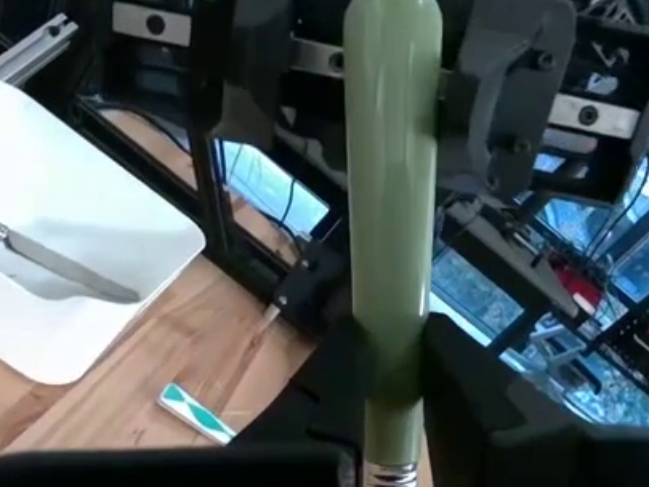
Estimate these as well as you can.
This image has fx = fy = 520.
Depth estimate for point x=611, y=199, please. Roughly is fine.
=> Approximately 170 mm
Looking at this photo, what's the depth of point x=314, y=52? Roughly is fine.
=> Approximately 163 mm
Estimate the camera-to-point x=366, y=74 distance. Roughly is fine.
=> Approximately 87 mm
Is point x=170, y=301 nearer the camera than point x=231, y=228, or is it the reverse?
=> Point x=170, y=301
